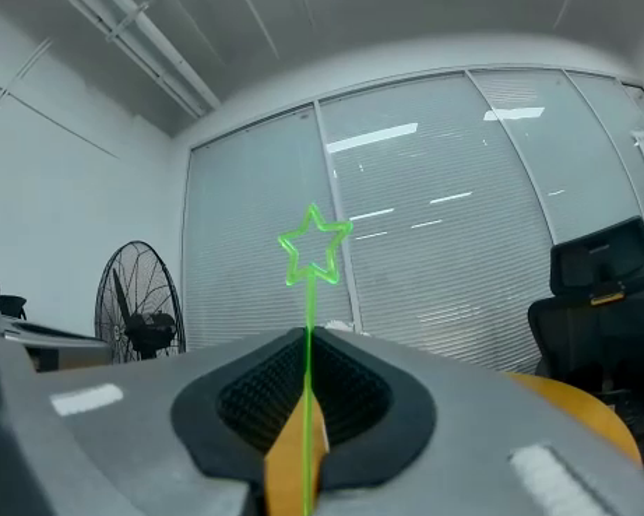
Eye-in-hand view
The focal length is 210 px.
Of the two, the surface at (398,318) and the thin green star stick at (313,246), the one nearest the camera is the surface at (398,318).
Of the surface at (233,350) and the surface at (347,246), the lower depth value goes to the surface at (233,350).
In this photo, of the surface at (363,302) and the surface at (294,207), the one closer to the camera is the surface at (363,302).
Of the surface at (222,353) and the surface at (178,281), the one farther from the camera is the surface at (178,281).
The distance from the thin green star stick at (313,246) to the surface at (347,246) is 180 mm.
